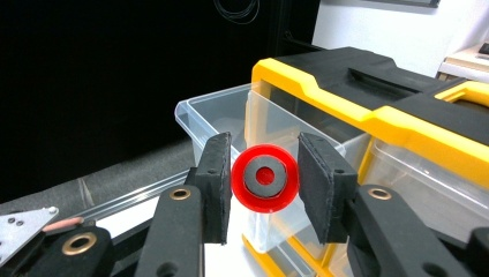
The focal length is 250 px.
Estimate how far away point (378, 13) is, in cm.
117.5
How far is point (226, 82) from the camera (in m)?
1.581
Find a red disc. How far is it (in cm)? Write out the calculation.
Position in the image: (258, 204)
Edge pixels: (264, 144), (264, 212)
Size in pixels = 212 − 144 = 68 px
Physical size ≈ 2.3 cm
Distance from the camera = focal length × physical size ÷ size in pixels = 250 × 2.3 ÷ 68 = 8.5 cm
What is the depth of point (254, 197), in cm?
8.6
